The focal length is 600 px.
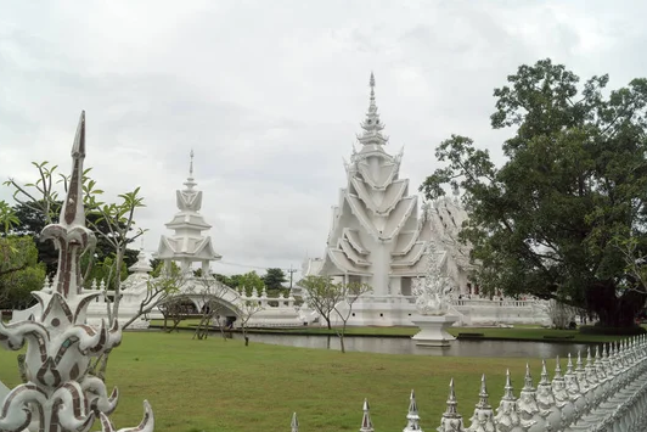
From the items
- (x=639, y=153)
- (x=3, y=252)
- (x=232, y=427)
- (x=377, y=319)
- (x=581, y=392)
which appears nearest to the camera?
(x=581, y=392)

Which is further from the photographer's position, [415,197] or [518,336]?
[415,197]

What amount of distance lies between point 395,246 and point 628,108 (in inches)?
944

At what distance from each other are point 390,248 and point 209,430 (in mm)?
43991

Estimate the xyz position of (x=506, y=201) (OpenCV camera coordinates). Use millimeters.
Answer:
(9151, -730, 30111)

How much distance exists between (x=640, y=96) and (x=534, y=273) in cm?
1118

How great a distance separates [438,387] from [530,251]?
790 inches

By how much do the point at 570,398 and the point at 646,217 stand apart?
29861mm

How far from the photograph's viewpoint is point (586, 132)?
30.2 meters

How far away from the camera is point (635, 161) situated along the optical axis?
29.0 m

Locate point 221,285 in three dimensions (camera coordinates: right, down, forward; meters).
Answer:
(-6.91, 4.71, 40.42)

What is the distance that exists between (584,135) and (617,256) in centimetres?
653

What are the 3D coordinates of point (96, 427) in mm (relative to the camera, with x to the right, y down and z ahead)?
(-3181, 2968, 8300)

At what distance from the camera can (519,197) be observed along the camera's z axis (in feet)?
96.5

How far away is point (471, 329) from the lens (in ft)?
138

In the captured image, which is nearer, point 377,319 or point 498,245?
point 498,245

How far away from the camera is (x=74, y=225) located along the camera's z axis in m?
2.29

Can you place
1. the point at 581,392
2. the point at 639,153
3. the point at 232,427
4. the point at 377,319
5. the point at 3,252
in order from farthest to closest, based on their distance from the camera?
the point at 377,319
the point at 639,153
the point at 3,252
the point at 232,427
the point at 581,392

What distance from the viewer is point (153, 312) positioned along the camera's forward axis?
46606 millimetres

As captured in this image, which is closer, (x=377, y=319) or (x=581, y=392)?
(x=581, y=392)

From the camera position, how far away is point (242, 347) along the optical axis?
24.7 meters

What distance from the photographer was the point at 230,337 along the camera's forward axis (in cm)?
3247

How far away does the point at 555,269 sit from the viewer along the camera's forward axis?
3075cm
